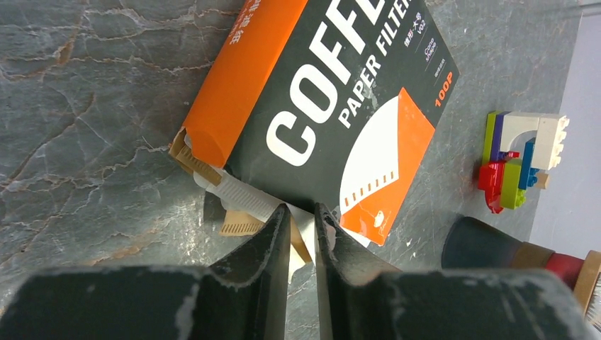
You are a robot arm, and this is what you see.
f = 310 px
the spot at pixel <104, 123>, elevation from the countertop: 0 centimetres
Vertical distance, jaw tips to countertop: 5 centimetres
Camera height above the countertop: 16 centimetres
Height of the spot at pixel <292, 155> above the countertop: 6 centimetres
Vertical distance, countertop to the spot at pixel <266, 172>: 6 centimetres
